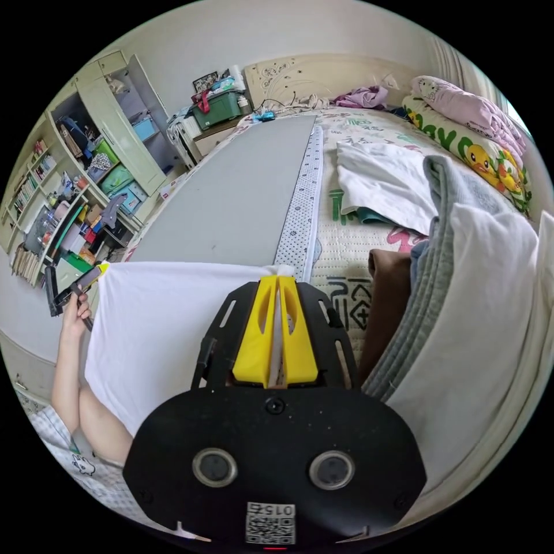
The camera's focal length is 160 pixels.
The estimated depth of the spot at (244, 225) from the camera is 31.2 centimeters.
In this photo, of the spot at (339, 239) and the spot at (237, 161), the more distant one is the spot at (237, 161).
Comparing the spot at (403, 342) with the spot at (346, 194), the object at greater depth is the spot at (346, 194).
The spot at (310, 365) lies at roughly 6.2 centimeters from the camera.
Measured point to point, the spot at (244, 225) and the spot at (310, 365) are 30.0 centimeters apart.
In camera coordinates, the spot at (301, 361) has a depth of 6.3 centimeters.
